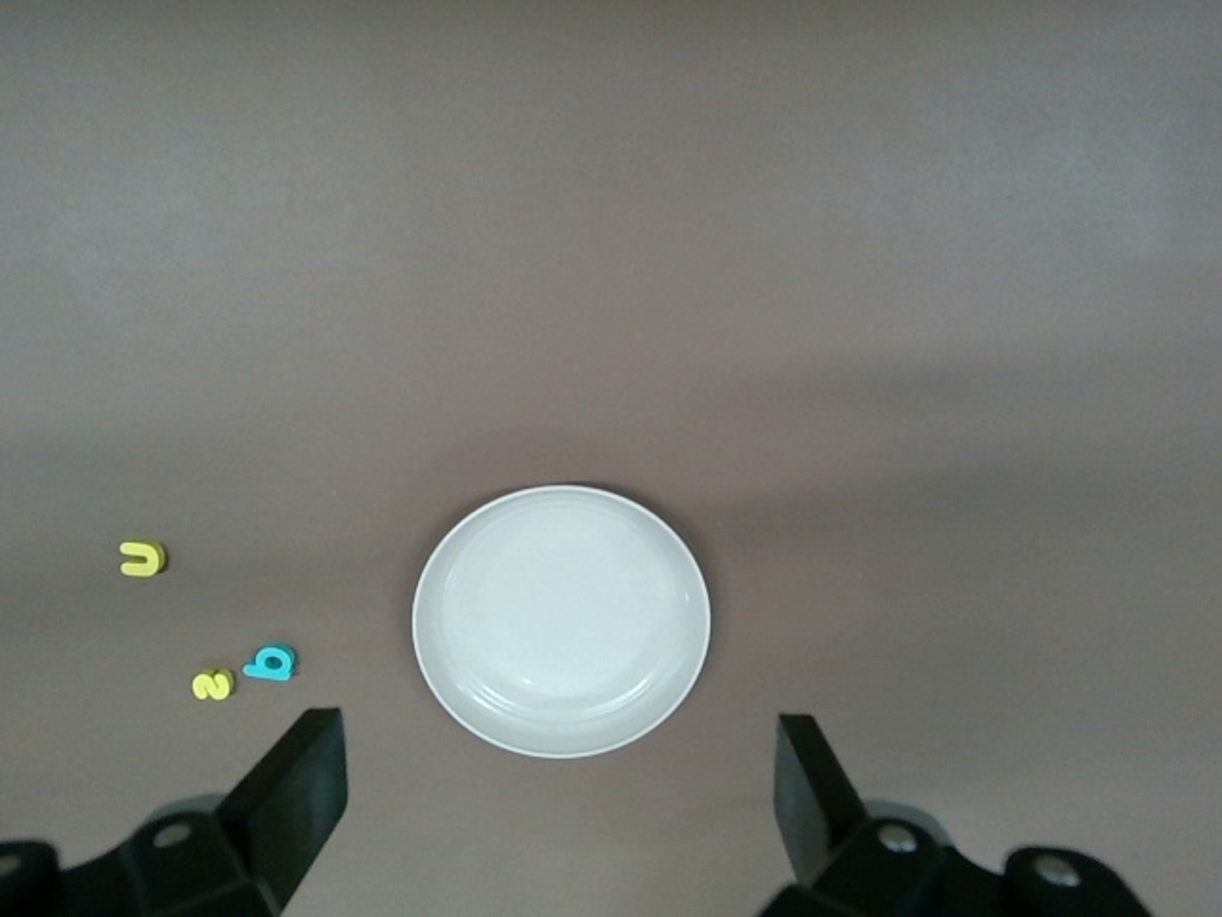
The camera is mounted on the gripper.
how far away is the beige plate from the camera in this shot
(in cm) Format: JSON
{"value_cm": 51.4}
Hey, how wide's the beige plate (cm)? Format: JSON
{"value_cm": 20.1}
